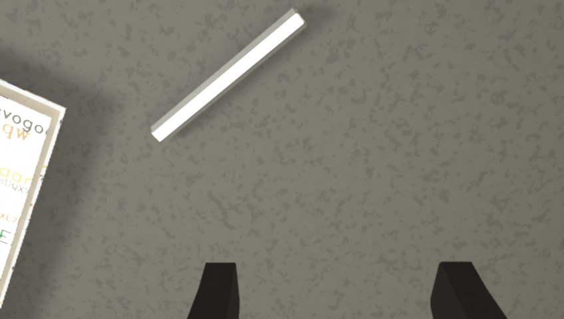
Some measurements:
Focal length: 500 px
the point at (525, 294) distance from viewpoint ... 257 millimeters.
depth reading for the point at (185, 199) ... 241 millimeters.
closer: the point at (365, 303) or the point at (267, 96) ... The point at (267, 96).
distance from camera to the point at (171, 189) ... 239 millimeters.
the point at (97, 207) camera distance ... 244 millimeters.
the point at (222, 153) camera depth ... 231 millimeters.
